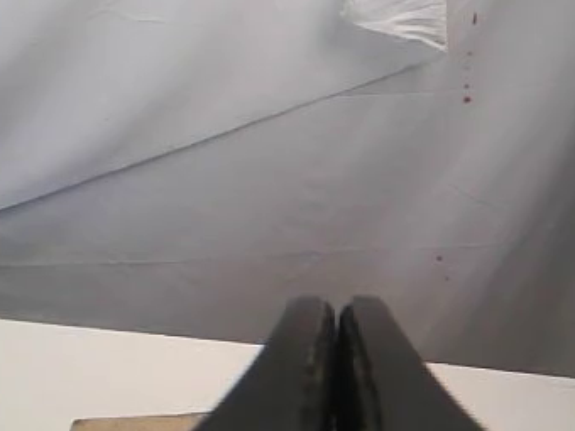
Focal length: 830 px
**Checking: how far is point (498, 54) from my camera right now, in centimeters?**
Roughly 116 centimeters from the viewpoint.

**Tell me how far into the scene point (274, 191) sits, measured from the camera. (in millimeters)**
Maybe 1238 millimeters.

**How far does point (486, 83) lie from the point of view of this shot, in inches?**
46 inches or so.

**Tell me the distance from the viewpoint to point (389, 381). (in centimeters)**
9 centimeters or so.

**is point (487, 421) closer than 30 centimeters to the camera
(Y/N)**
N.

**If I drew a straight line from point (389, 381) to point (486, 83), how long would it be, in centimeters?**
Roughly 114 centimeters in a straight line.

